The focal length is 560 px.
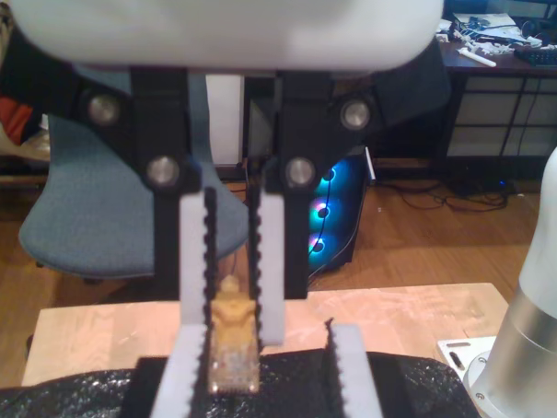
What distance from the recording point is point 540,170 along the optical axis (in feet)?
8.795

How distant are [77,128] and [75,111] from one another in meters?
1.329

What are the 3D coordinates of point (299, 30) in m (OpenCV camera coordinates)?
(0.004, -0.034, 0.108)

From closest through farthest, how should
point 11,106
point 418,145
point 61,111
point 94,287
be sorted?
point 61,111, point 11,106, point 94,287, point 418,145

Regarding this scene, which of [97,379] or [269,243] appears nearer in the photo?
[269,243]

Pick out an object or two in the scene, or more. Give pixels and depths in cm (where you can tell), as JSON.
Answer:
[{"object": "plug", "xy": [232, 344]}, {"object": "computer case", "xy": [338, 206], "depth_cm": 182.7}, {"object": "wooden desk", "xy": [397, 308], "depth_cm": 75.5}, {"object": "blue-grey chair", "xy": [76, 215], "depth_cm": 129.4}]

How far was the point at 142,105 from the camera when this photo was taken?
0.126 m

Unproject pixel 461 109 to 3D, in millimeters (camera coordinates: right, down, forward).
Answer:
(786, -428, 2424)

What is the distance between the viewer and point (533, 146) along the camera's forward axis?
8.500 feet

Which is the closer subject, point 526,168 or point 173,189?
point 173,189

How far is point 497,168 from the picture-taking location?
2.651 m

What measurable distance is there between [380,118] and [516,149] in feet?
8.795

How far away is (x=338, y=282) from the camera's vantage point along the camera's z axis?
196.2 centimetres

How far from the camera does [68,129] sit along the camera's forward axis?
4.481 feet

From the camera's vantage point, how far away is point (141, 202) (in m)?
1.361

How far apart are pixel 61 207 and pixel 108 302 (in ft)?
1.669

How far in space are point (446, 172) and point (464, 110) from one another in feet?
1.058

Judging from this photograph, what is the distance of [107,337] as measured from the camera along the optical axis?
66.3 cm
